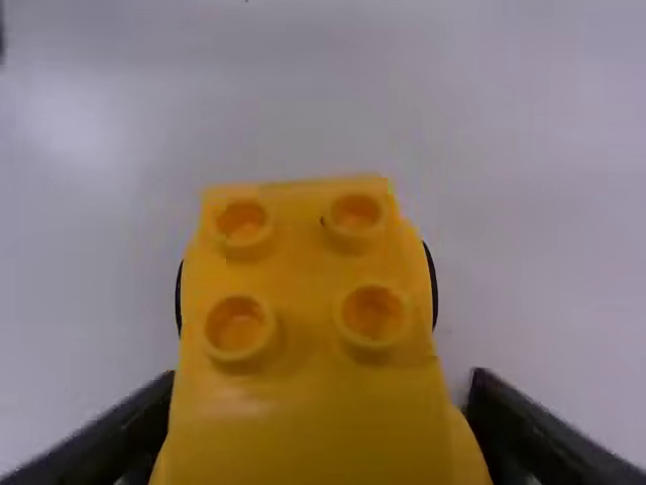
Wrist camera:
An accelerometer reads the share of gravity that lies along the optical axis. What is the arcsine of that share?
52°

